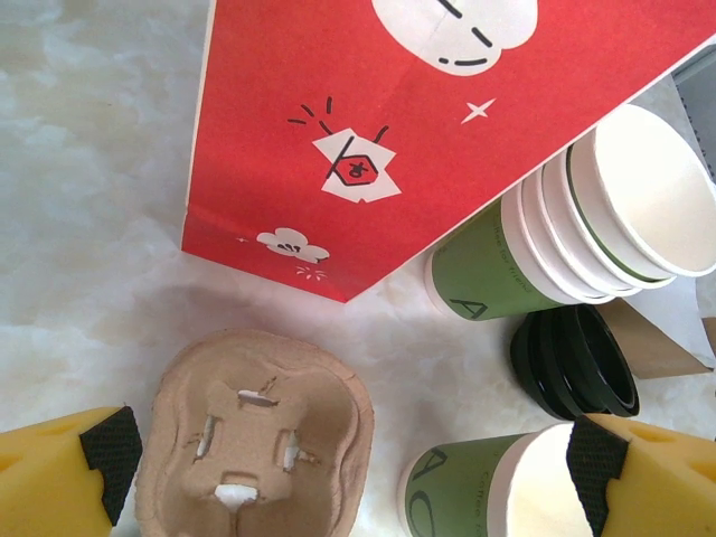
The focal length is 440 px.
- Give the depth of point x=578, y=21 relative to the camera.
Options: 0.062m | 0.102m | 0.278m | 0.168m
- 0.102m
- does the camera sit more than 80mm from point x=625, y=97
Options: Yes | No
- Yes
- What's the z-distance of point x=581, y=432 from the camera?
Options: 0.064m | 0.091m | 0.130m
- 0.091m
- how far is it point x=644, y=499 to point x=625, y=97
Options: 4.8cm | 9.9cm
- 9.9cm
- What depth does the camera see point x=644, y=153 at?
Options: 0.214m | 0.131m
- 0.214m
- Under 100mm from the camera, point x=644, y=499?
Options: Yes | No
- Yes
